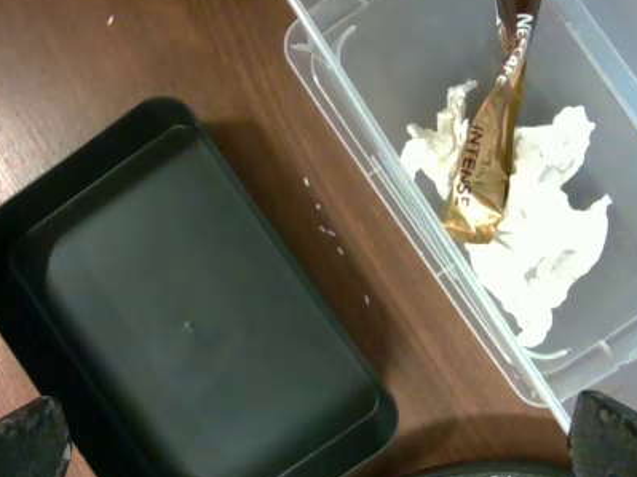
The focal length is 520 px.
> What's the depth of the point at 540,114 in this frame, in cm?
36.2 centimetres
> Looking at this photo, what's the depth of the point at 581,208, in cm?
36.0 centimetres
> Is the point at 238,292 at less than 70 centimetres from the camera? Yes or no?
yes
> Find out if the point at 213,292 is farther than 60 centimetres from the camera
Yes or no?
no
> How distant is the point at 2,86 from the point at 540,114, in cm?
39.1 centimetres
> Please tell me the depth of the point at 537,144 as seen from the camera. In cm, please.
33.6 centimetres
